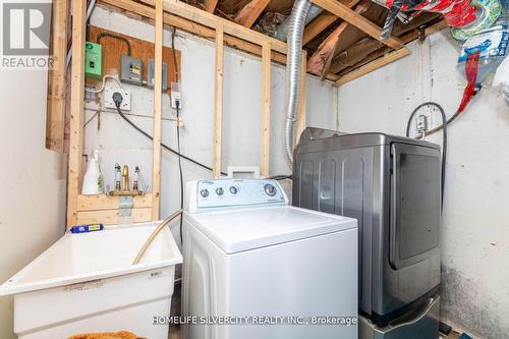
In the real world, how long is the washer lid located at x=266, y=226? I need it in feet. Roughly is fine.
Maybe 2 feet.
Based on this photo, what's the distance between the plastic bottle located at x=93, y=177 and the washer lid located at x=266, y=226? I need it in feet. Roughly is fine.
Somewhere around 3 feet.
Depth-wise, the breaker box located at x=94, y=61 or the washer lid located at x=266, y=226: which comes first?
The washer lid is closer.
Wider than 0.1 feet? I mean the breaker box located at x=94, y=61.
yes
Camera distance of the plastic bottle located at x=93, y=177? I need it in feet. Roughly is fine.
4 feet or so.
